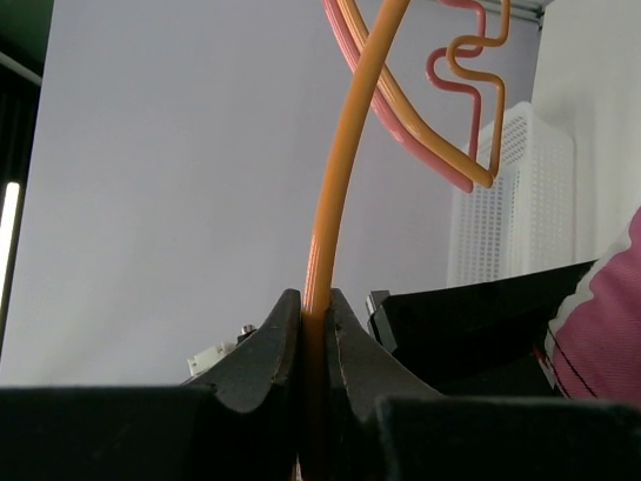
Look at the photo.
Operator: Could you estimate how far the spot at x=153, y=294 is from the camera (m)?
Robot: 0.900 metres
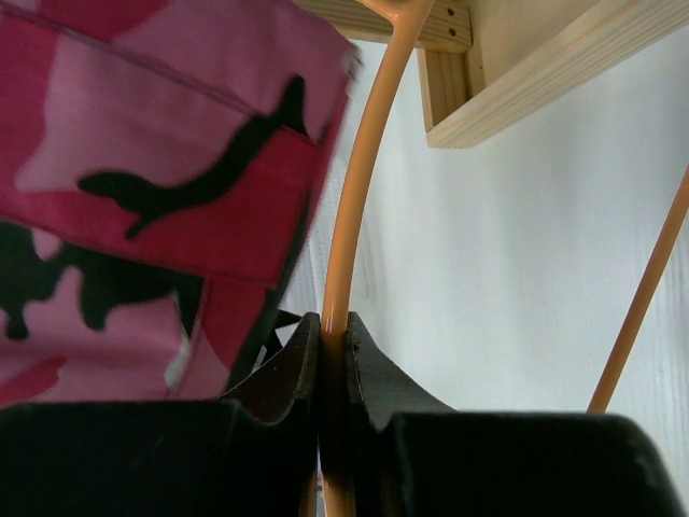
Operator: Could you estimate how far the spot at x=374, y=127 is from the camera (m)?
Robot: 0.120 metres
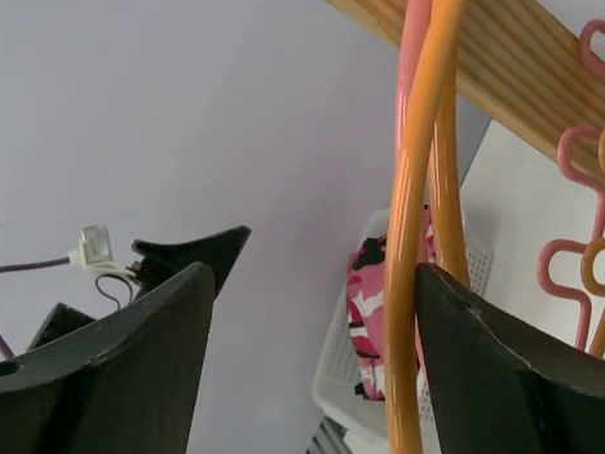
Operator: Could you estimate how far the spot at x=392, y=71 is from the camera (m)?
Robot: 0.884 metres
